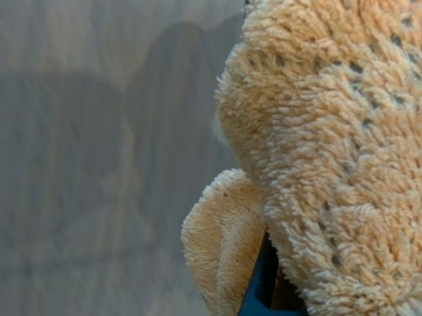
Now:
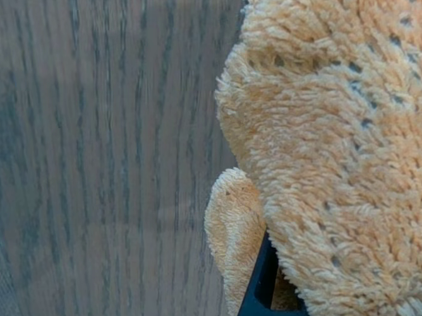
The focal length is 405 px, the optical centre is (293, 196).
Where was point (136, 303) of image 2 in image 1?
out of view
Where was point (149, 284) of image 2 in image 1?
out of view
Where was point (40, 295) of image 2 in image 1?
out of view
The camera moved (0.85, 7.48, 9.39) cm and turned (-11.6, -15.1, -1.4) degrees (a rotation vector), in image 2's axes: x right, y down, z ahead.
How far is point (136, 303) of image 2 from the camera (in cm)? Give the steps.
In image 1: out of view, so can't triangulate
Estimated depth ≈ 22.6 cm
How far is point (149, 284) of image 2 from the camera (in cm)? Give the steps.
In image 1: out of view, so can't triangulate
Estimated depth ≈ 22.0 cm
